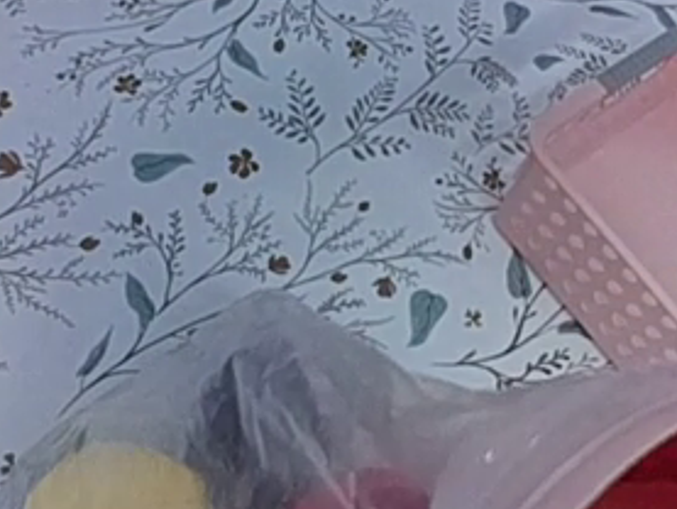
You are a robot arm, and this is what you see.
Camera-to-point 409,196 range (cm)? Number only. 45.7
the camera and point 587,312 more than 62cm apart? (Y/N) N
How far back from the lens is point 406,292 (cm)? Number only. 43.3
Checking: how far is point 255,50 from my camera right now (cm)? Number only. 47.7
